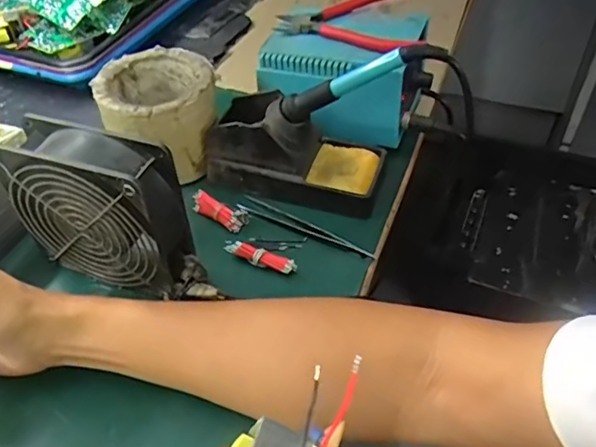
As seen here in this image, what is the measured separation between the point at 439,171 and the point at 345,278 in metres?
1.06

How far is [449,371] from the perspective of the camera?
29.1 centimetres

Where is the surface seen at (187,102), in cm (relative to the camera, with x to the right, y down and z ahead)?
(-9.1, -10.0, 44.5)

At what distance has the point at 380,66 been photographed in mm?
401

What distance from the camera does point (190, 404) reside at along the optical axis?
1.132 feet

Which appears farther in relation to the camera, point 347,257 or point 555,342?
point 347,257

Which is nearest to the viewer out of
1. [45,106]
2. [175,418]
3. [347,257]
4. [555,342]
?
[555,342]

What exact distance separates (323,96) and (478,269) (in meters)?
0.75

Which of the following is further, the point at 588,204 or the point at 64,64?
the point at 588,204

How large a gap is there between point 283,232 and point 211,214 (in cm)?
6.3

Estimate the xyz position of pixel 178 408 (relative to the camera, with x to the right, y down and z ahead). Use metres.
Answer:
(-0.077, 0.118, 0.345)

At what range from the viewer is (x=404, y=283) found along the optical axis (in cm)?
114.6

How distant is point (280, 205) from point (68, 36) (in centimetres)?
34.5

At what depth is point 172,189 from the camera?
1.206 ft

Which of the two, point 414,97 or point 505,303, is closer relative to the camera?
point 414,97

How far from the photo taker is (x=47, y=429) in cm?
34.1

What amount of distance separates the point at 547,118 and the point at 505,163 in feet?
1.29

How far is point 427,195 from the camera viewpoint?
1.46m

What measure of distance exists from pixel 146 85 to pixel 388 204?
0.26m

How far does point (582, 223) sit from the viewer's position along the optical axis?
127.0 centimetres

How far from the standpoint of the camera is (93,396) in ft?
1.17

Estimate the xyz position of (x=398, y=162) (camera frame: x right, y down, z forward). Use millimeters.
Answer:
(94, -57, 505)

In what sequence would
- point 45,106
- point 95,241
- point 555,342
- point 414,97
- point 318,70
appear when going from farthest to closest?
point 45,106
point 414,97
point 318,70
point 95,241
point 555,342
